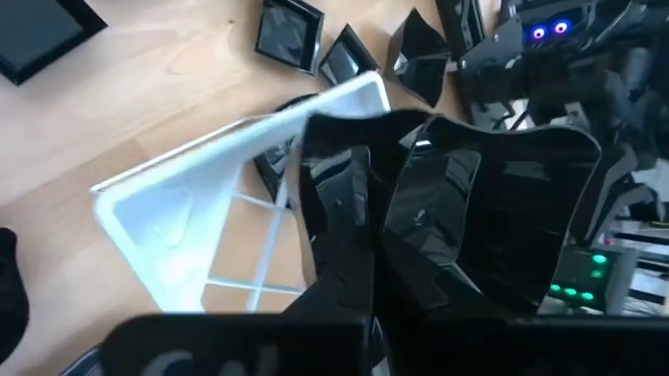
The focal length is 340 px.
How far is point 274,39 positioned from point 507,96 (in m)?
0.336

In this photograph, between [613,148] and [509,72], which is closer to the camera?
[613,148]

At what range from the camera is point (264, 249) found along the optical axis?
31.5 centimetres

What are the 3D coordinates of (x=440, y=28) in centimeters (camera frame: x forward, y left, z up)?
(46.3, -14.6, 21.7)

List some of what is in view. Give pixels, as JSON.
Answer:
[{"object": "glossy black mini plate", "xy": [491, 209]}]

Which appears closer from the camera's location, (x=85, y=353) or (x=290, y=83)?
(x=85, y=353)

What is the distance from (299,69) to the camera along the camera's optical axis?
316 mm

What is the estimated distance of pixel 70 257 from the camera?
0.220 m

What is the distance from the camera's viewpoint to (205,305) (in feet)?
0.926

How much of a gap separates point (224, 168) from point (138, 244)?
0.041 meters

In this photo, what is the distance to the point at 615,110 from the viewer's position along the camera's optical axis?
0.893 feet

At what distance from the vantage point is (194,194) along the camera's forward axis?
0.430 feet

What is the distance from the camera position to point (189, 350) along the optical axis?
34mm

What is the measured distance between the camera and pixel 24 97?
20.0cm

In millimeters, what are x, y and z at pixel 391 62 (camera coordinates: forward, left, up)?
(390, -66, 144)

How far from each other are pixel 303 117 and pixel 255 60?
0.174 meters

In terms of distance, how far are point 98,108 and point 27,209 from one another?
7.5cm

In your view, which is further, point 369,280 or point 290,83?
point 290,83
